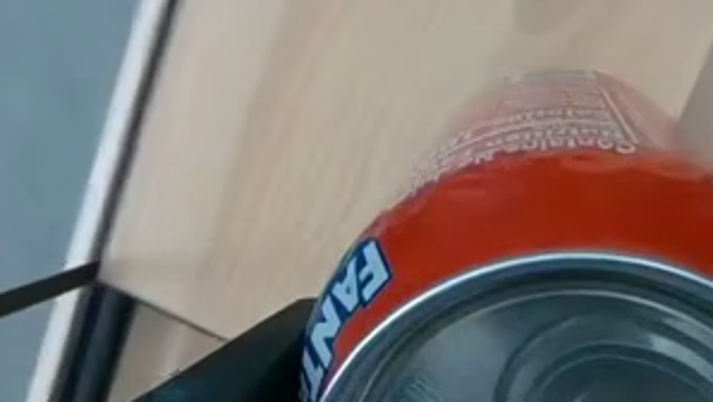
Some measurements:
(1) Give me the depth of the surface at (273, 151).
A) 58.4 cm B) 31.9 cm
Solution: B) 31.9 cm
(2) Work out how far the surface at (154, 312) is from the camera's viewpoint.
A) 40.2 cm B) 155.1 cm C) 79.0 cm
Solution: A) 40.2 cm
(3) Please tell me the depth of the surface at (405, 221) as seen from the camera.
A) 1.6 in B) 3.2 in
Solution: B) 3.2 in
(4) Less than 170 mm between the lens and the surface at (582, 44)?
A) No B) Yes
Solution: A) No
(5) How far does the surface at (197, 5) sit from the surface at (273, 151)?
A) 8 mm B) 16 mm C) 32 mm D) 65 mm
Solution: D) 65 mm
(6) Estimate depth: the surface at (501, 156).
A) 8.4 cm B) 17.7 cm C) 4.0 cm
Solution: A) 8.4 cm
